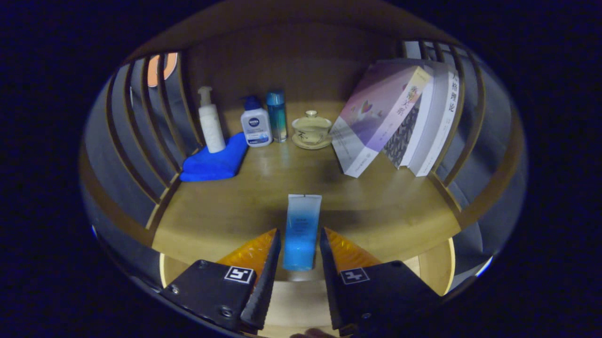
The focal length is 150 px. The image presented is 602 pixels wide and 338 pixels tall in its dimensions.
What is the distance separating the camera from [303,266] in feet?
0.384

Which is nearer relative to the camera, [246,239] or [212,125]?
[246,239]

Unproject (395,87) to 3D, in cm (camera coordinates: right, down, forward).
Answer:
(12.7, -13.5, 15.0)

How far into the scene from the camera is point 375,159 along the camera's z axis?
282mm

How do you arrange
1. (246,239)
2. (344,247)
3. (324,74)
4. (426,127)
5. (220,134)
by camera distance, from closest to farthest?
1. (344,247)
2. (246,239)
3. (426,127)
4. (324,74)
5. (220,134)

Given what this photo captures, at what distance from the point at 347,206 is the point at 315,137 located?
0.538 feet

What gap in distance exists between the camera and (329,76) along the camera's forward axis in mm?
262

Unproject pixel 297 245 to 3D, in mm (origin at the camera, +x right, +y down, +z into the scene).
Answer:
(-7, 82, 129)

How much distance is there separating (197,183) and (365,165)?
1.019 ft

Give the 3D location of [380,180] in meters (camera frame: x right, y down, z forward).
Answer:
(0.128, 0.017, 0.235)

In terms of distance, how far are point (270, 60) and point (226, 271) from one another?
374 millimetres

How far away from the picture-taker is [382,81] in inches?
7.13

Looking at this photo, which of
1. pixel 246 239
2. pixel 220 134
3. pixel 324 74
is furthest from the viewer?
pixel 220 134

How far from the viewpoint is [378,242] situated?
148 mm

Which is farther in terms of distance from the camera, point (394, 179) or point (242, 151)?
point (242, 151)

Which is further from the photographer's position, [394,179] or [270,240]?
[394,179]

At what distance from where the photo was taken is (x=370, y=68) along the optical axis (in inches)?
8.49

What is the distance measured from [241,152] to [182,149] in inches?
5.85

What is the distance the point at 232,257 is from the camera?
81 mm

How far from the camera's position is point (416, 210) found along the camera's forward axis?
17.8cm

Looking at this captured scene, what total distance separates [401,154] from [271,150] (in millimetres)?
270

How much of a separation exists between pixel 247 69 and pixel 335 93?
208 mm

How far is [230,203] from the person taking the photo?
8.08 inches
